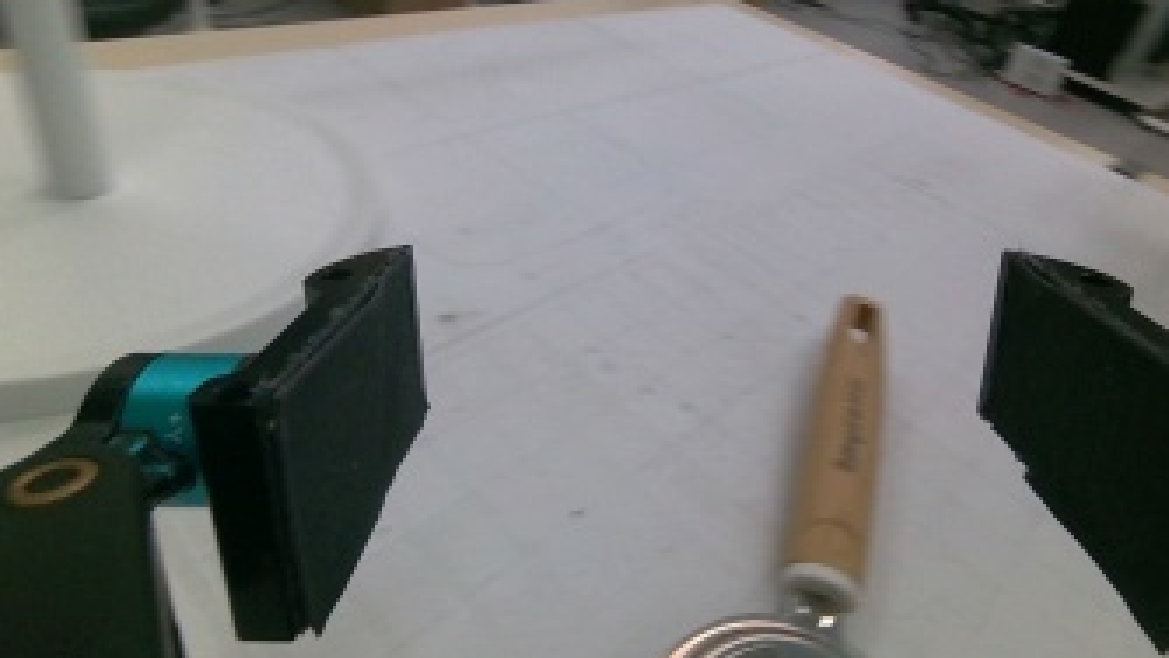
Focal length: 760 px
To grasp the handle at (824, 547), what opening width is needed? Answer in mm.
Probably around 19 mm.

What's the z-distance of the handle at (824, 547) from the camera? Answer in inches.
Close to 7.8 in.

